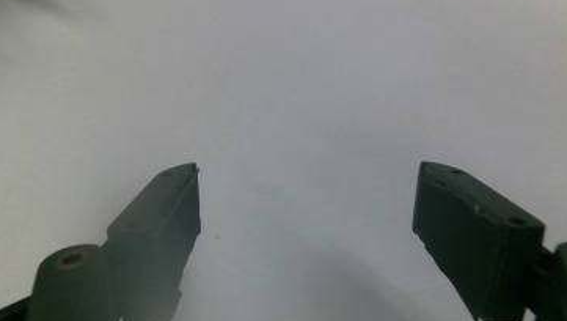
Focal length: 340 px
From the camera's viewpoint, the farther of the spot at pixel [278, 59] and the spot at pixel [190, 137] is the spot at pixel [278, 59].
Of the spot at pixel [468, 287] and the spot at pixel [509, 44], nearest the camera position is the spot at pixel [468, 287].
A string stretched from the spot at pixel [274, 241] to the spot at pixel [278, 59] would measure 0.126 m.
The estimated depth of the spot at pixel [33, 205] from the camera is 0.160 m.
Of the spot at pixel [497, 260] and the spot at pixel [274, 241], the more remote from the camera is the spot at pixel [274, 241].
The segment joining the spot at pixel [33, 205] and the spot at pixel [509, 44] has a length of 0.286 m.
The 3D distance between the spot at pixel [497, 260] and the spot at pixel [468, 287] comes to 0.011 m.
